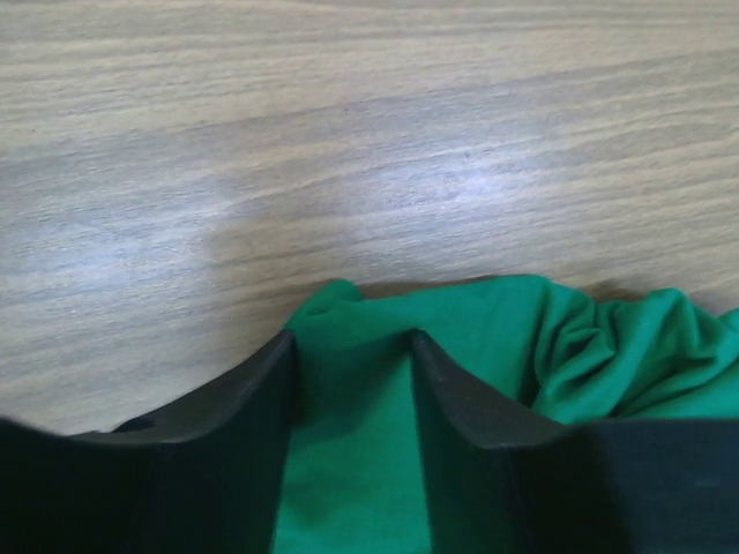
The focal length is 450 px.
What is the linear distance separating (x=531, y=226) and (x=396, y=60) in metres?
0.079

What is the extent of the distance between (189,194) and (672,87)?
0.188 m

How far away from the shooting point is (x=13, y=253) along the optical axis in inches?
5.51

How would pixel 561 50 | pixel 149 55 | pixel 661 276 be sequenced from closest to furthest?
1. pixel 149 55
2. pixel 561 50
3. pixel 661 276

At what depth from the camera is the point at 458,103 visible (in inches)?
6.34

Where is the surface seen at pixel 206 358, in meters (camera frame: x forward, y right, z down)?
(0.158, -0.058, 0.027)

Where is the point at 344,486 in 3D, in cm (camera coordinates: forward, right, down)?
(16.4, -1.0, 7.4)

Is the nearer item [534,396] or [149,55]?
[149,55]

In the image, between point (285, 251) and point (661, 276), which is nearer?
point (285, 251)

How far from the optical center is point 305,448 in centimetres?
15.9

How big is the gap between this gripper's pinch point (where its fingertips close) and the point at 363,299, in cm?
2.2

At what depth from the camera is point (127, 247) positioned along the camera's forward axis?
147mm

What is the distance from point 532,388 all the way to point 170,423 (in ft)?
0.475

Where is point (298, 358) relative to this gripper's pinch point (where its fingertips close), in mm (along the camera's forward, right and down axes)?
(0, -18, 6)

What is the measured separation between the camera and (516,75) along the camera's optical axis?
0.537 feet

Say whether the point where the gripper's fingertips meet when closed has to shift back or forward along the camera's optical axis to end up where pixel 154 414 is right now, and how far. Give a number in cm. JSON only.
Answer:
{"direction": "back", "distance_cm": 6.9}

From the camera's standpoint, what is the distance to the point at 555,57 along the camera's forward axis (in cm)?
16.6

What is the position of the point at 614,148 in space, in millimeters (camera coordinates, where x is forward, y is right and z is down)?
(177, 96, -53)

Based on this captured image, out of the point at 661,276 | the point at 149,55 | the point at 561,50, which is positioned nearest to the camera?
the point at 149,55

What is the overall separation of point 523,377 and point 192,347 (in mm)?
125

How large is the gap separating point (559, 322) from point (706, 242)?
83 mm

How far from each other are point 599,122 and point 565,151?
18 millimetres

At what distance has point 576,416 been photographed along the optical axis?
16.0cm

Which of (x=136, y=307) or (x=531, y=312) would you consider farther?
(x=531, y=312)

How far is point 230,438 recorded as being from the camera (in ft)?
0.264

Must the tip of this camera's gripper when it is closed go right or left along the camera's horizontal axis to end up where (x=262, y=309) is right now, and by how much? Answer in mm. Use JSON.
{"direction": "left", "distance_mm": 32}

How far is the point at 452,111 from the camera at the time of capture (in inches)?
6.34
